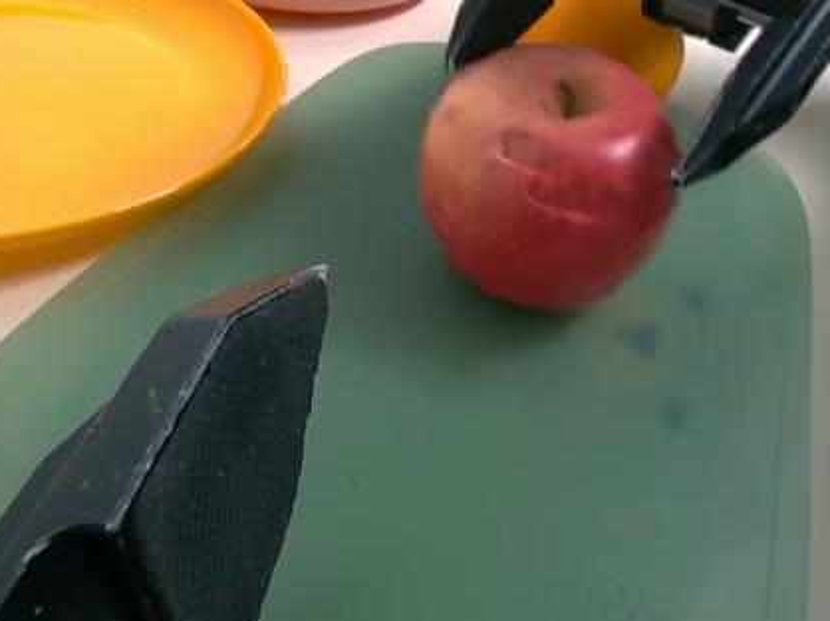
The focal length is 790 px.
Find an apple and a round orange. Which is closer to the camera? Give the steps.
Apple: at (549, 141), depth: about 20.5 cm
Round orange: at (596, 14), depth: about 31.1 cm
Comparison: 20.5 < 31.1
Closer: apple
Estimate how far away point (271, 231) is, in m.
0.252
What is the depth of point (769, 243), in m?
0.301
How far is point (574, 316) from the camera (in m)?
0.249
